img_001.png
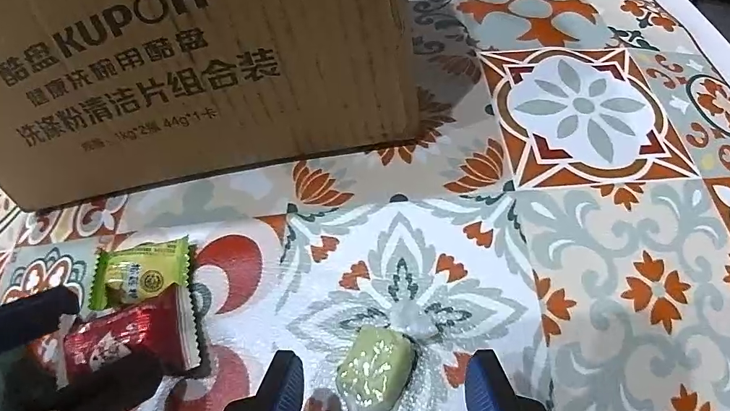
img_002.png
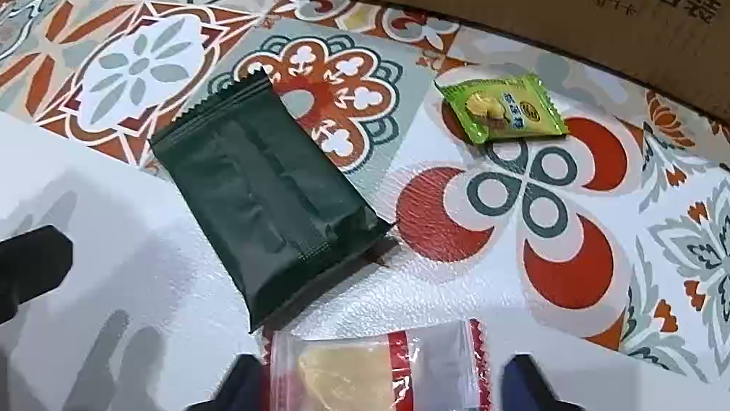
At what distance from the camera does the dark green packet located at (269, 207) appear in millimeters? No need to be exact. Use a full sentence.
The camera's distance to the dark green packet located at (269, 207) comes out to 135 mm.
